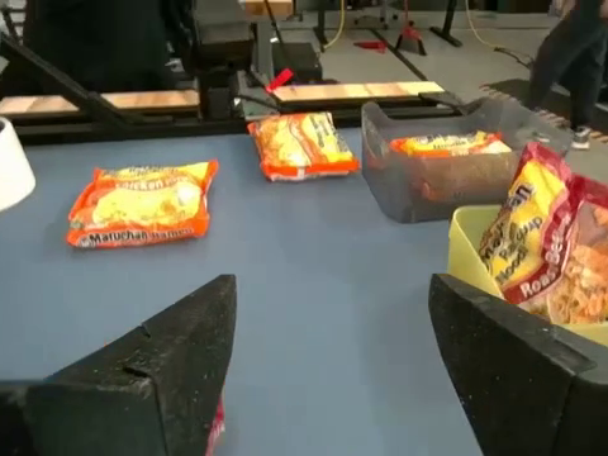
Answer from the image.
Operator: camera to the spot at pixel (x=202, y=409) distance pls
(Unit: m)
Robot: Roughly 0.080 m from the viewpoint.
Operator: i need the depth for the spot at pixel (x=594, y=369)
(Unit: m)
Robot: The spot at pixel (x=594, y=369) sits about 0.061 m away.
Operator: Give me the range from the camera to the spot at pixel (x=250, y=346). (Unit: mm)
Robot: It's roughly 309 mm from the lens.
